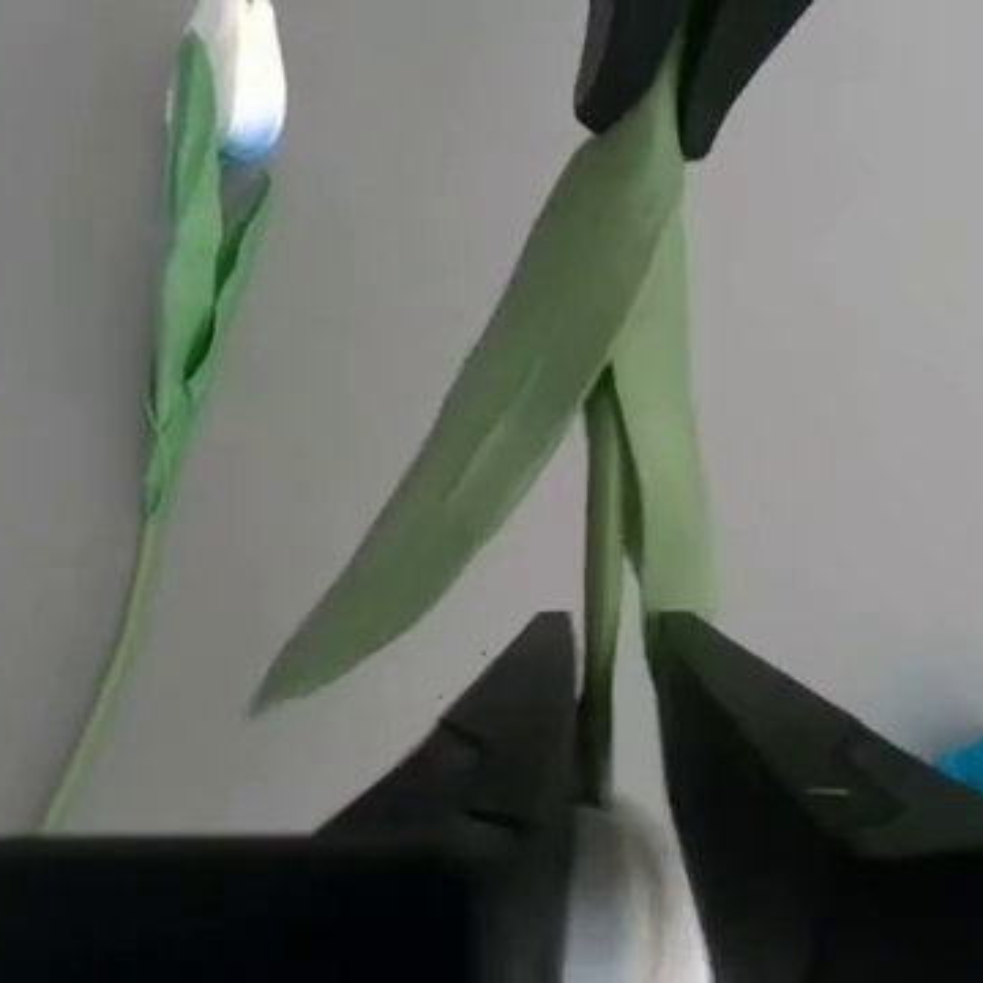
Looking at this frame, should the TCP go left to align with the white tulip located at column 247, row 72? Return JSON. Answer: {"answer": true}
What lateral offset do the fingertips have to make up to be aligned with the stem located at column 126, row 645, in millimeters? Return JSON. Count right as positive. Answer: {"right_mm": -118}
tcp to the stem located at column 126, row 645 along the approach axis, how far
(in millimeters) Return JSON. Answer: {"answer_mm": 108}
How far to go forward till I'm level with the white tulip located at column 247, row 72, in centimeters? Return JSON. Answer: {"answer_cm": 16.1}
